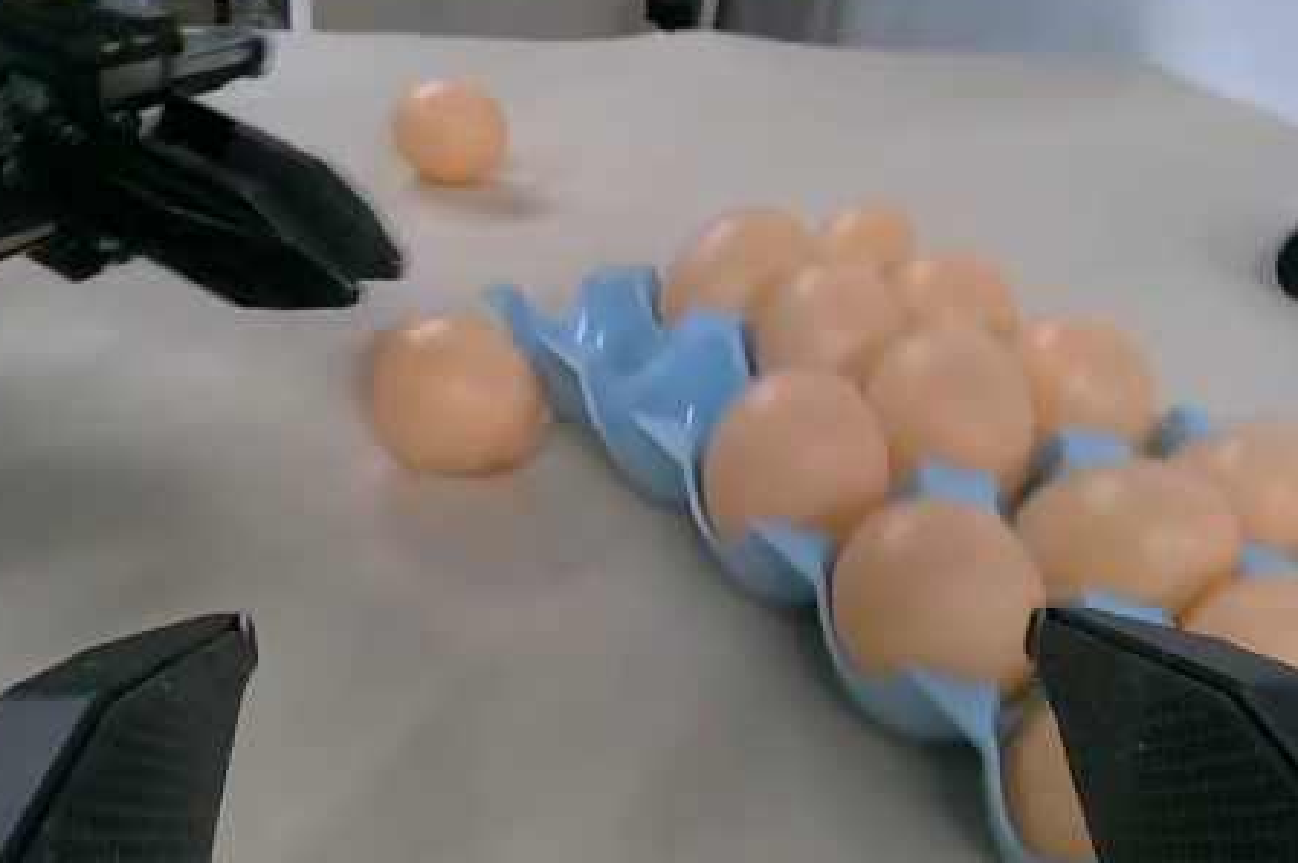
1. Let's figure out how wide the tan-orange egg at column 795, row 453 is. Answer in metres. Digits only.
0.039
